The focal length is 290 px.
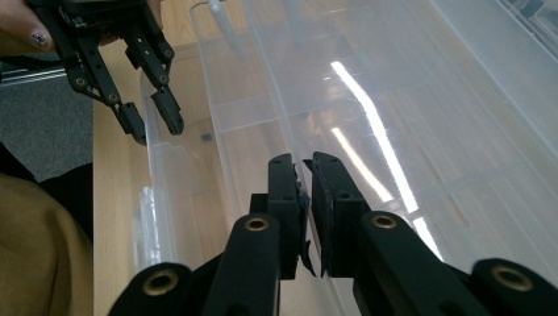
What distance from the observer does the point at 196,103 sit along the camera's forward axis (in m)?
0.36

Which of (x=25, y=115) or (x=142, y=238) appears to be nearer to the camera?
(x=142, y=238)

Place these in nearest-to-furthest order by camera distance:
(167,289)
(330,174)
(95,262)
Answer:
(167,289) → (330,174) → (95,262)

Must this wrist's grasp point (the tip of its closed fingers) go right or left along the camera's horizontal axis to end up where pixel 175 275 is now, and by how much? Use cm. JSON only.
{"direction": "left", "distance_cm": 3.0}

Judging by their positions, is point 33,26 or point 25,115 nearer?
point 33,26

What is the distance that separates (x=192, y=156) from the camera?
32.6 cm

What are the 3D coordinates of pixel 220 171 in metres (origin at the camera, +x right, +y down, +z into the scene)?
(-0.064, 0.015, 0.316)

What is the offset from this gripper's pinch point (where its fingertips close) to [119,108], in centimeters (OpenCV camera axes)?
(-13.5, -4.6, 11.3)

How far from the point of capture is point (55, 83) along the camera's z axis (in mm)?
1163

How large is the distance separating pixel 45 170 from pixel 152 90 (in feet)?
3.43

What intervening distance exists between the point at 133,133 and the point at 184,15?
291mm

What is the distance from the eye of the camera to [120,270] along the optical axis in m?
0.27

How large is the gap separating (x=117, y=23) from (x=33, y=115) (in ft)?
3.93

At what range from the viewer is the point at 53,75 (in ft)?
3.88

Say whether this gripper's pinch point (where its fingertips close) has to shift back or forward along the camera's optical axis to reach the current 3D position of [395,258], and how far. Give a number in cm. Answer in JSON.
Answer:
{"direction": "back", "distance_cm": 5.4}

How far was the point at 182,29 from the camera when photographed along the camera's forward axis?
426mm

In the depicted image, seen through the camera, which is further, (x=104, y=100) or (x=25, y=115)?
(x=25, y=115)

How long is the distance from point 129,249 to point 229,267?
266mm

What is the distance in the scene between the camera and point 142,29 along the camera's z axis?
0.23 meters

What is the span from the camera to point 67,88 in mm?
1150

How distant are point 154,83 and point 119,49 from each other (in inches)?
8.80

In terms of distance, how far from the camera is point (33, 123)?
1.08 meters

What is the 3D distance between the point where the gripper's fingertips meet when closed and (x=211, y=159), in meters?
0.23

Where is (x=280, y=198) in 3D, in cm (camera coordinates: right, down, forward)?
(0.1, 1.1, 8.0)

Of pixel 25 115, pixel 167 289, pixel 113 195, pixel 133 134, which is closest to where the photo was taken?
pixel 167 289

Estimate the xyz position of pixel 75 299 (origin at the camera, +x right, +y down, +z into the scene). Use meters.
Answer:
(-0.196, 0.137, 0.274)

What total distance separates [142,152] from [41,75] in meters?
1.24
